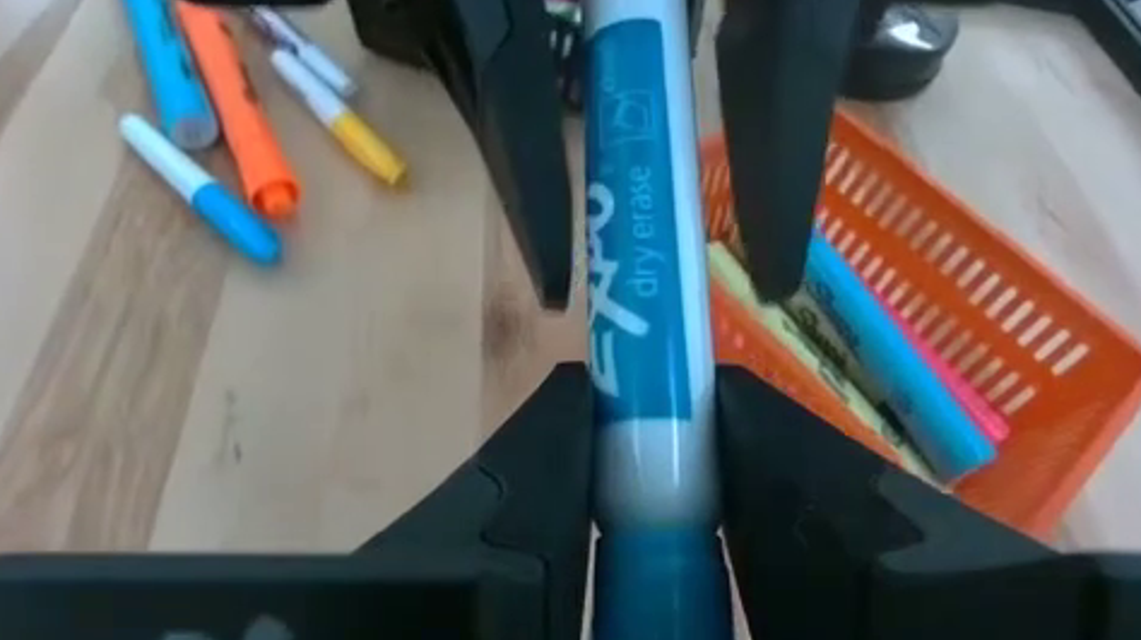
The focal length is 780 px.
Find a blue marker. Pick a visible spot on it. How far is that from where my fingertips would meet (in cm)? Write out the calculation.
Where the fingertips would meet: pixel (655, 389), depth ≈ 10.9 cm
Blue marker: pixel (636, 277), depth ≈ 10.1 cm
Ahead = object depth − fingertip depth = 10.1 − 10.9 = -0.8 cm
Right of the fingertips ≈ -0.3 cm
Down from the fingertips ≈ -1.6 cm
Straight-line distance = √(ahead² + right² + down²) = √((-0.8)² + (-0.3)² + (-1.6)²) = 1.8 cm
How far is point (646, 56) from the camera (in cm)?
11.6
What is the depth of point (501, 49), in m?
0.115
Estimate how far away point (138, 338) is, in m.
0.242
